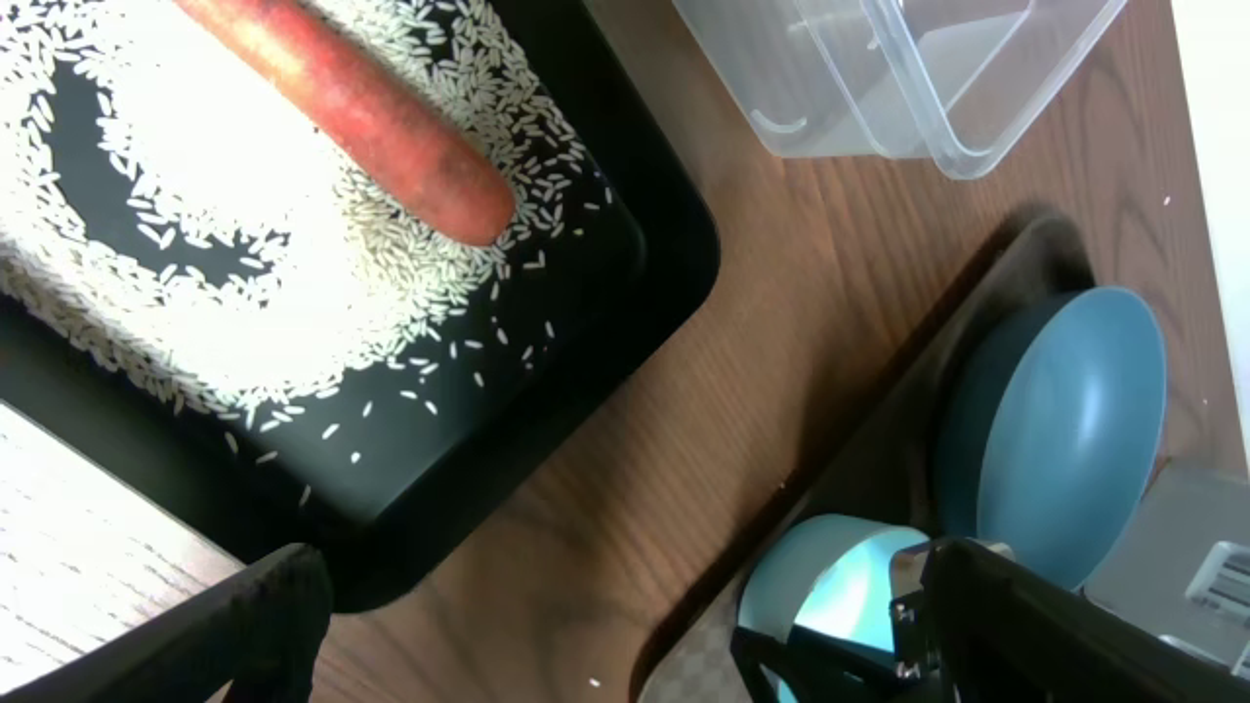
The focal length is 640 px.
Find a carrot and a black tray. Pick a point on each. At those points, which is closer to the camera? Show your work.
Carrot: pixel (411, 149), depth ≈ 18.9 cm
Black tray: pixel (387, 518), depth ≈ 23.2 cm
Depths: 18.9 < 23.2
Closer: carrot
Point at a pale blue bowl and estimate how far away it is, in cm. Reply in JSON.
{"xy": [1047, 440], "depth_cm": 43.5}
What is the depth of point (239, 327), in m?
0.201
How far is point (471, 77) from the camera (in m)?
0.220
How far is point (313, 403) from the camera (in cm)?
21.6
